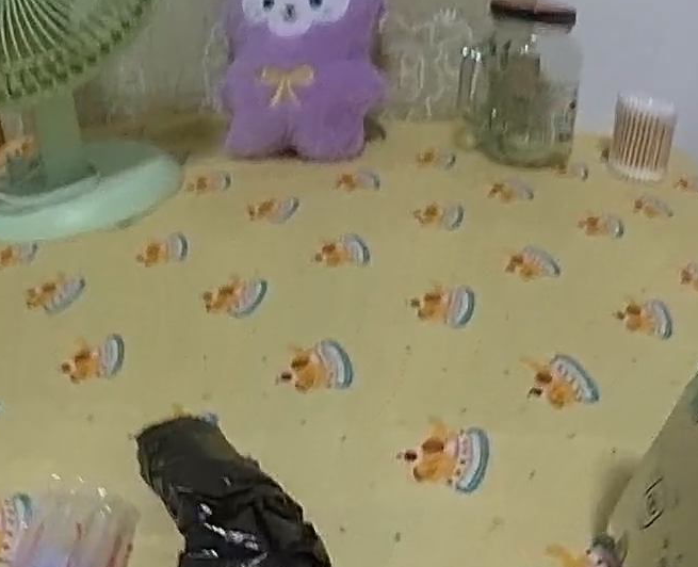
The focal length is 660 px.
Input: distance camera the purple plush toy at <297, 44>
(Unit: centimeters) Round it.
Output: 51 cm
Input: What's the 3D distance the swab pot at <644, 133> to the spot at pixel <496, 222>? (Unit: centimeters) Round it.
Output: 19 cm
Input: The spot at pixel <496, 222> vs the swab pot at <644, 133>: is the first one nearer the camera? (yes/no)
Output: yes
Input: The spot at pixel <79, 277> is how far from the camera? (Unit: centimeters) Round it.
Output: 40 cm
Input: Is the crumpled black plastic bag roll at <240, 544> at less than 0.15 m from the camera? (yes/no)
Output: no
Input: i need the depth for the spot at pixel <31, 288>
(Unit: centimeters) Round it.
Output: 39 cm
